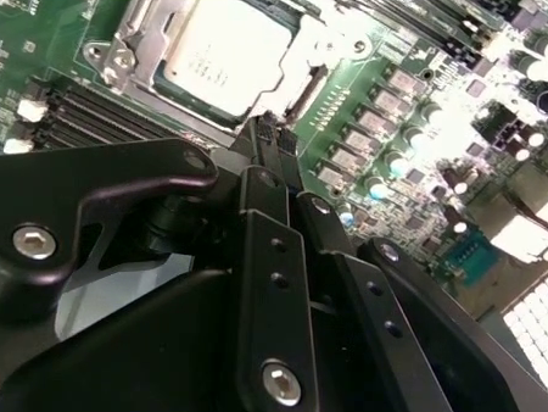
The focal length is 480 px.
Q: Determine whether the spot at 445,282 or the spot at 140,362 is closer to the camera.
A: the spot at 140,362
Q: Looking at this photo, what's the depth of the cpu near 223,55 (cm)?
A: 18.8 cm
Q: How far off is the spot at 526,82 from whoever took this picture (cm)?
A: 20.9 cm
Q: Let me know the depth of the spot at 251,59. Measure in cm.
A: 18.9 cm
